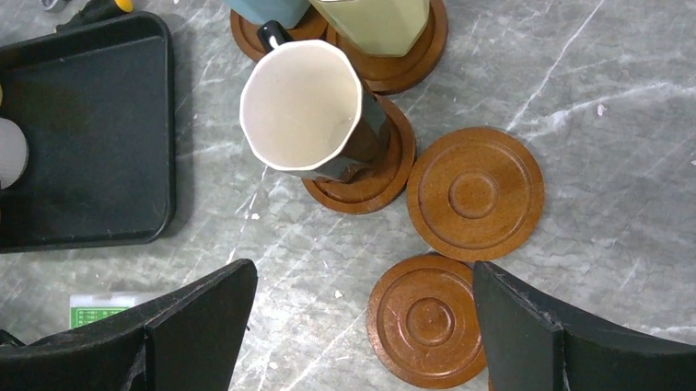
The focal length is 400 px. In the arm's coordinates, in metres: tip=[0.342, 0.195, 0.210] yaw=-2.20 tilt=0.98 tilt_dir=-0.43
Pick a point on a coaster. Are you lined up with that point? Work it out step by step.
Coaster: pixel (422, 319)
Where the gripper would land, going straight down: (439, 260)
Error right in the image ≈ -0.015 m
Error up in the image ≈ -0.049 m
Image right, in the arm's axes = (cos(yaw), sin(yaw)) = (cos(-2.20), sin(-2.20)) = (-0.589, -0.808)
Image up, in the arm's axes = (-sin(yaw), cos(yaw)) = (0.808, -0.589)
Move = error right · image right + error up · image up = -0.015 · (-0.589, -0.808) + (-0.049) · (0.808, -0.589) = (-0.031, 0.041) m
New position = tip + move = (0.342, 0.195) + (-0.031, 0.041) = (0.311, 0.236) m
Length of the move = √((-0.031)² + 0.041²) = 0.051 m
Lined up (within 0.02 m)? 0.051 ≥ 0.02, so no
